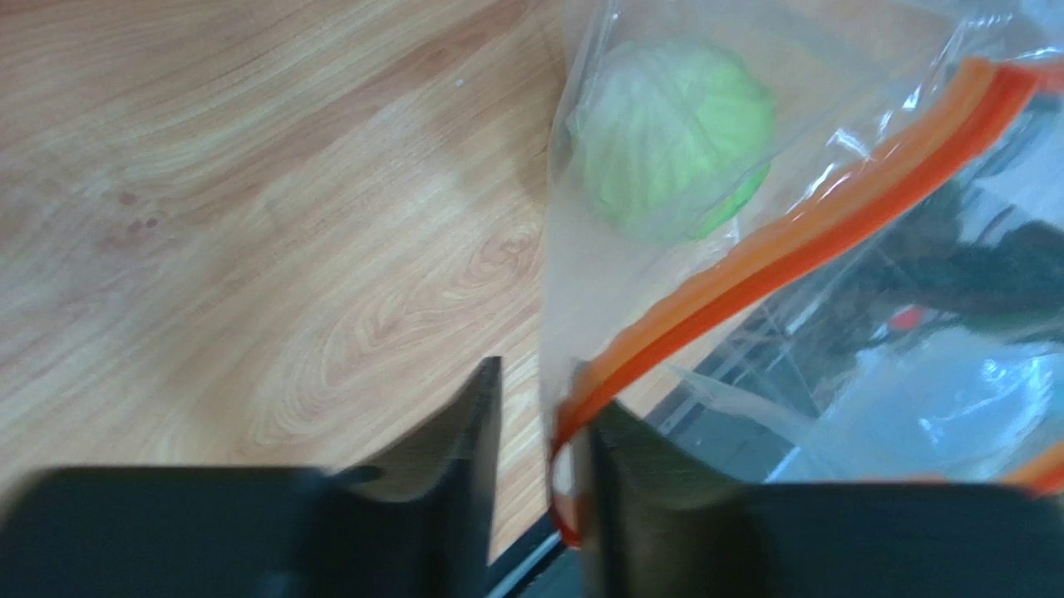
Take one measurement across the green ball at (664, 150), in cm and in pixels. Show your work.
Physical size ≈ 12.8 cm
Edges: (621, 229), (721, 50)
Size in the image = sqrt((721 - 621)^2 + (229 - 50)^2) = 205 px
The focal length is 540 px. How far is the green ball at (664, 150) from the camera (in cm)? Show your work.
Distance = focal length * physical size / size in the image = 540 * 12.8 / 205 = 33.7 cm
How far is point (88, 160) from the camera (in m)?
0.195
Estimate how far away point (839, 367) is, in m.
0.462
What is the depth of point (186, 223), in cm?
21.5
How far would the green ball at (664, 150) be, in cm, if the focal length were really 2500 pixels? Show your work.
Distance = focal length * physical size / size in the image = 2500 * 12.8 / 205 = 156.1 cm
